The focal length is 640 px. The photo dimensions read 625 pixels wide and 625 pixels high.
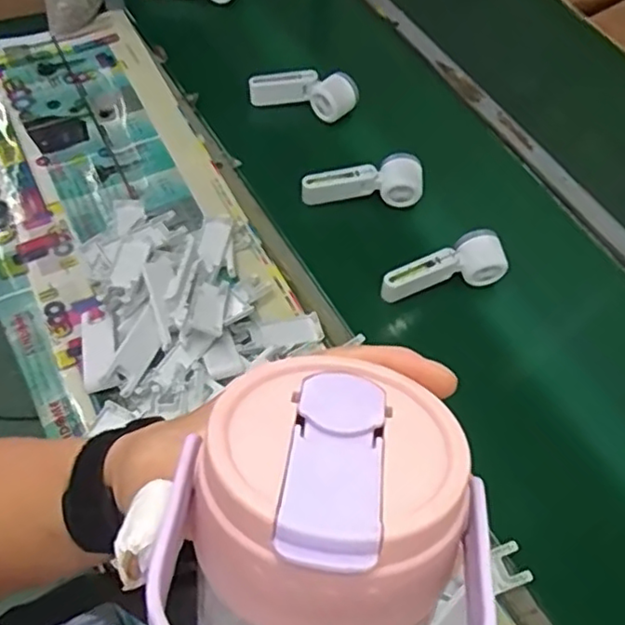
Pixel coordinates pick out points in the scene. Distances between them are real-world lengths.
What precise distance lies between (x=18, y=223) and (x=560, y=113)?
2.714 feet

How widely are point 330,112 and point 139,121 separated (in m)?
0.28

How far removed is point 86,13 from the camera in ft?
3.44

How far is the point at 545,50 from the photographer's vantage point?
103.5 centimetres

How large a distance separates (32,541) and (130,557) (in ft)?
0.51

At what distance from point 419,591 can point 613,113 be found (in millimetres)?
1005

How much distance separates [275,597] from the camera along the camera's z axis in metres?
0.17

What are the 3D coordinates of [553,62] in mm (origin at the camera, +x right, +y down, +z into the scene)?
(387, -400, 1030)

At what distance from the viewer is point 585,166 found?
3.289ft

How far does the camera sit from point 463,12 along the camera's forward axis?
110.7 cm

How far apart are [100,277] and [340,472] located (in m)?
0.65

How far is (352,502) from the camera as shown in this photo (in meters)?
0.17

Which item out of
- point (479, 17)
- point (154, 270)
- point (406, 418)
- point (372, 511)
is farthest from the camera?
point (479, 17)

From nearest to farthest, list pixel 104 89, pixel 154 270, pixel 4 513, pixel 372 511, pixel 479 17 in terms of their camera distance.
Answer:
1. pixel 372 511
2. pixel 4 513
3. pixel 154 270
4. pixel 104 89
5. pixel 479 17

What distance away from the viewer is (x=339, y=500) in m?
0.17

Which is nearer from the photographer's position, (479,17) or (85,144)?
(85,144)

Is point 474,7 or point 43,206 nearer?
point 43,206

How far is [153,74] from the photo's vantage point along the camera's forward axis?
1.00 metres

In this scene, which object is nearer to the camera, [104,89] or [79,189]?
[79,189]

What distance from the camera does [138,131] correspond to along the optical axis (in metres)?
0.94

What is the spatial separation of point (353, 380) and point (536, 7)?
1.03 m

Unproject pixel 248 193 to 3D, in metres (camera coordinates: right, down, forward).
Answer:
(-0.088, -0.164, 0.887)

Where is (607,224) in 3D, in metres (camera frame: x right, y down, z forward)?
(0.430, -0.128, 0.935)
